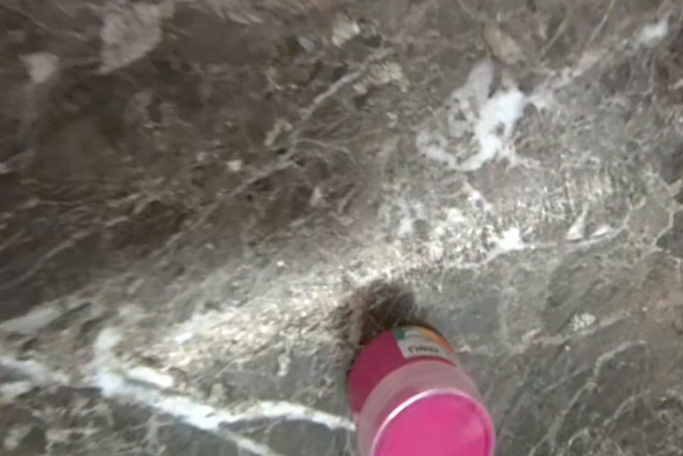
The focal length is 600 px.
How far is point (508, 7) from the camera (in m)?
0.17
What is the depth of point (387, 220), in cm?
16.8
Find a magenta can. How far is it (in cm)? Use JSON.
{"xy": [425, 426], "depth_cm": 14.5}
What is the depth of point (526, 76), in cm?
17.1
